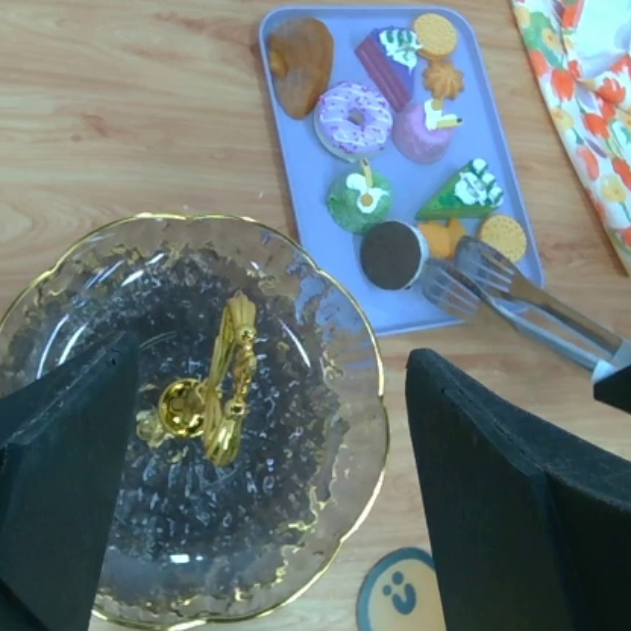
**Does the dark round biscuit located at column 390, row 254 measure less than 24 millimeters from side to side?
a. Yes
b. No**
b.

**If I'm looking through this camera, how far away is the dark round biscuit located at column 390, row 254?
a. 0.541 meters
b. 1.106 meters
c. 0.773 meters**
a.

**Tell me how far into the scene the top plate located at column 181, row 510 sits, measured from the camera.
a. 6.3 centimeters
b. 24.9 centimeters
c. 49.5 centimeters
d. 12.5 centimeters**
b.

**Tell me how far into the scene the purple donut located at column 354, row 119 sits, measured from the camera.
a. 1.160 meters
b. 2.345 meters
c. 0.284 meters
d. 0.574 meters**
d.

